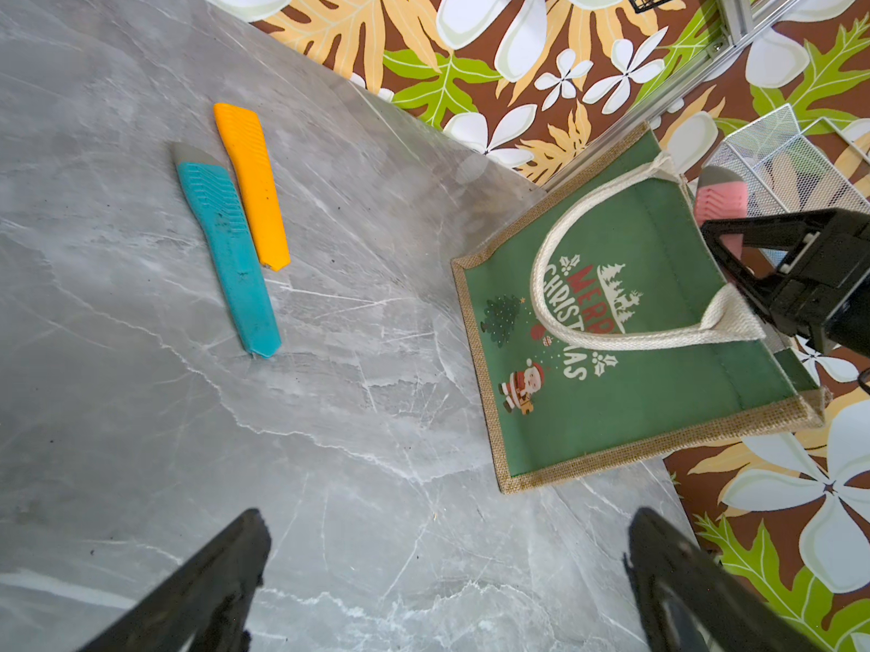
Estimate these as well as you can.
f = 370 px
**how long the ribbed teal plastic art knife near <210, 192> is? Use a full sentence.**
The estimated length of the ribbed teal plastic art knife near <210, 192> is 160 mm.

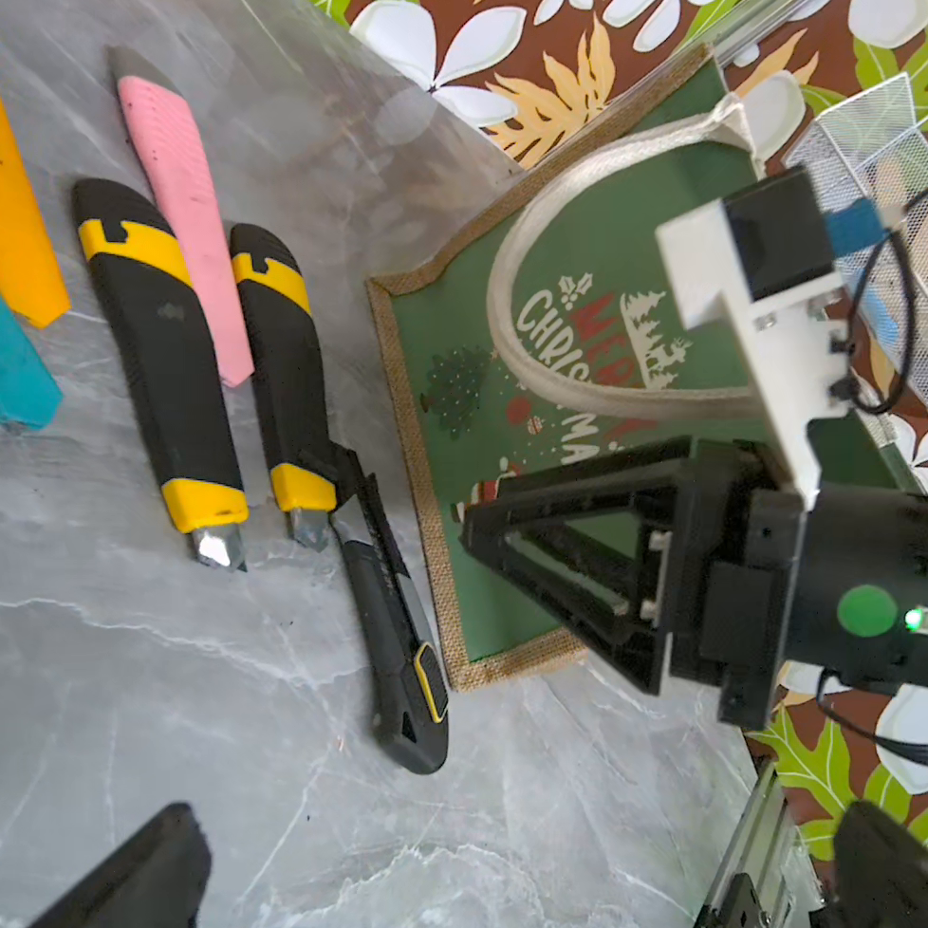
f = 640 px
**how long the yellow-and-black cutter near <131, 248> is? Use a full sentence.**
The estimated length of the yellow-and-black cutter near <131, 248> is 159 mm.

